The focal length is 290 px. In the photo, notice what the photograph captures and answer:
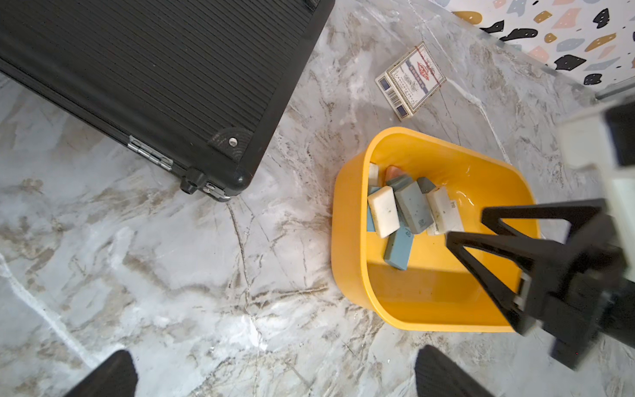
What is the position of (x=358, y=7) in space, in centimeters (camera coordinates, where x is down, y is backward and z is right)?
(-22.0, -36.9, 4.7)

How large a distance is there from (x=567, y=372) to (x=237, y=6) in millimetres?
604

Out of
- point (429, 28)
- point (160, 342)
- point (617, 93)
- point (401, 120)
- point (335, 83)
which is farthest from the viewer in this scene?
point (617, 93)

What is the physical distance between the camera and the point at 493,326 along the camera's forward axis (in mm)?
302

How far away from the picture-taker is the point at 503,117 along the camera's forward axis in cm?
49.1

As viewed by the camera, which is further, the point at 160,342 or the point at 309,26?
the point at 309,26

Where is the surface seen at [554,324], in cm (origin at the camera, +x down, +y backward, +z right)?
(7.2, -20.0, 14.2)

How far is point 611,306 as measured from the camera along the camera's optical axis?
0.193 meters

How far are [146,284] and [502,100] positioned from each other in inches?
21.48

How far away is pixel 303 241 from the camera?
0.922 feet

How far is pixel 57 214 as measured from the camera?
7.21 inches

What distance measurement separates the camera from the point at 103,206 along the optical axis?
198 millimetres

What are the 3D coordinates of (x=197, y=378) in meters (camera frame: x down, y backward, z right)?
(0.131, -0.215, -0.094)

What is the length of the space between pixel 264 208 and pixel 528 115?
0.490m

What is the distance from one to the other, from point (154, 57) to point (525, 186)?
0.390m

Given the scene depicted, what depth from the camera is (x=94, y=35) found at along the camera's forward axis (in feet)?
0.533

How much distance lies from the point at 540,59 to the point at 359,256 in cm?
60.6

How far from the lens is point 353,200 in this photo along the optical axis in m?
0.263

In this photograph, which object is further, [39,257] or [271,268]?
[271,268]

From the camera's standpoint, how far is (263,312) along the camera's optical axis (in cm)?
25.0

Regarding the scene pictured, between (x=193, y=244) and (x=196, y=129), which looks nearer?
(x=196, y=129)

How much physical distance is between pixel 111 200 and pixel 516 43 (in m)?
0.676

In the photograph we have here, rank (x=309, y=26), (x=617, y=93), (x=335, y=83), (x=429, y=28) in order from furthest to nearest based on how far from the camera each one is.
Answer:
1. (x=617, y=93)
2. (x=429, y=28)
3. (x=335, y=83)
4. (x=309, y=26)
